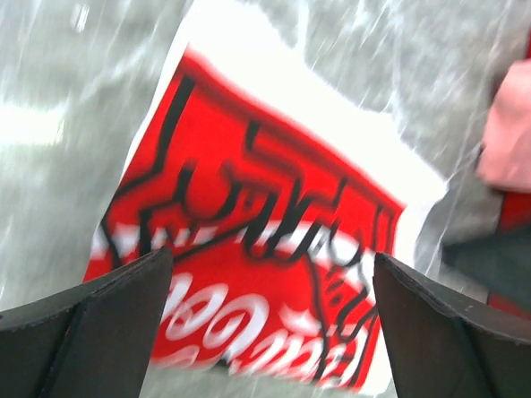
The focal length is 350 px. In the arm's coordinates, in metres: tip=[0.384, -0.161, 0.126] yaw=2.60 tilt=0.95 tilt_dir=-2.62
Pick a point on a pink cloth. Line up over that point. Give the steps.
Pink cloth: at (526, 157)
Spot straight below the gripper: (203, 236)
Offset right in the picture ≈ 0.381 m
Offset up in the picture ≈ 0.067 m
Picture right, in the arm's axes = (cos(yaw), sin(yaw)) = (cos(2.60), sin(2.60)) = (-0.857, 0.516)
Picture up, in the arm's axes = (-sin(yaw), cos(yaw)) = (-0.516, -0.857)
Move = offset right · picture right + offset up · picture up = 0.381 · (-0.857, 0.516) + 0.067 · (-0.516, -0.857) = (-0.361, 0.139) m
Target = tip + move = (0.384, -0.161) + (-0.361, 0.139) = (0.023, -0.022) m
Distance to move = √((-0.361)² + 0.139²) = 0.387 m
Lined up before the move (within 0.02 m)? 0.387 ≥ 0.02, so no
